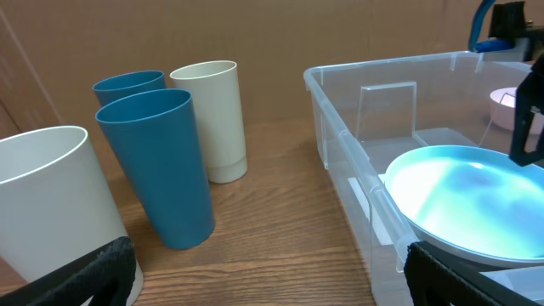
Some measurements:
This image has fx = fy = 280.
Going by the picture, should the blue cup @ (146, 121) be shifted right or left to make it less off-centre? Right.
Say the blue cup is blown leftward. Does it drift toward the middle or the edge of the image? The edge.
